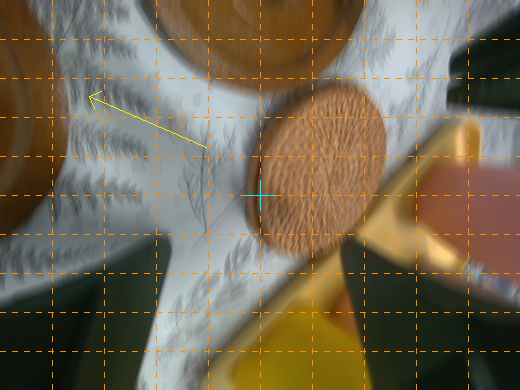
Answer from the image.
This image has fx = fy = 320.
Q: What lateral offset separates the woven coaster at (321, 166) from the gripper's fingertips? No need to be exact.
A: 4 centimeters right
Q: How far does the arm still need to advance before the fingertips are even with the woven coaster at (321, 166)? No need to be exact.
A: approximately 4 centimeters
